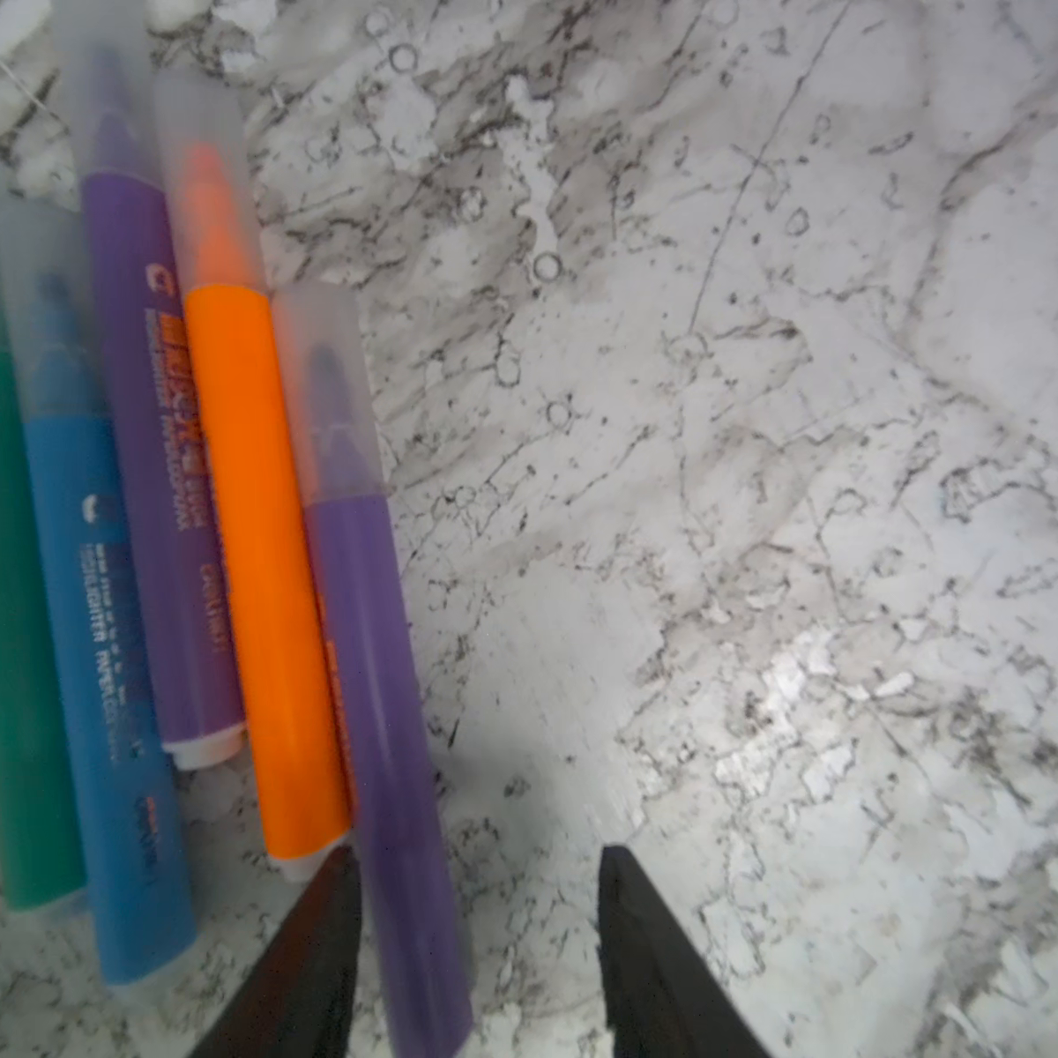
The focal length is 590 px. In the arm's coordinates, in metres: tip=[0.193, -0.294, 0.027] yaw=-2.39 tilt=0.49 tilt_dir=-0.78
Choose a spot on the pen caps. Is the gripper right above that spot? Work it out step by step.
Pen caps: at (329, 393)
Spot straight below the gripper: (475, 819)
Gap right in the picture ≈ -0.027 m
Gap up in the picture ≈ 0.078 m
Picture right, in the arm's axes = (cos(yaw), sin(yaw)) = (cos(-2.39), sin(-2.39)) = (-0.731, -0.683)
Picture up, in the arm's axes = (-sin(yaw), cos(yaw)) = (0.683, -0.731)
Move = gap right × picture right + gap up × picture up = -0.027 × (-0.731, -0.683) + 0.078 × (0.683, -0.731) = (0.073, -0.039) m
Target = tip + move = (0.193, -0.294) + (0.073, -0.039) = (0.266, -0.333) m
Length of the move = √(0.073² + (-0.039)²) = 0.083 m
Lined up (within 0.02 m)? 0.083 ≥ 0.02, so no
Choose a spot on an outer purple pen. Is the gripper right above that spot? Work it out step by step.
Outer purple pen: at (385, 713)
Spot straight below the gripper: (475, 819)
Gap right in the picture ≈ -0.016 m
Gap up in the picture ≈ 0.023 m
Picture right, in the arm's axes = (cos(yaw), sin(yaw)) = (cos(-2.39), sin(-2.39)) = (-0.731, -0.683)
Picture up, in the arm's axes = (-sin(yaw), cos(yaw)) = (0.683, -0.731)
Move = gap right × picture right + gap up × picture up = -0.016 × (-0.731, -0.683) + 0.023 × (0.683, -0.731) = (0.027, -0.006) m
Target = tip + move = (0.193, -0.294) + (0.027, -0.006) = (0.220, -0.300) m
Length of the move = √(0.027² + (-0.006)²) = 0.028 m
Lined up (within 0.02 m)? 0.028 ≥ 0.02, so no
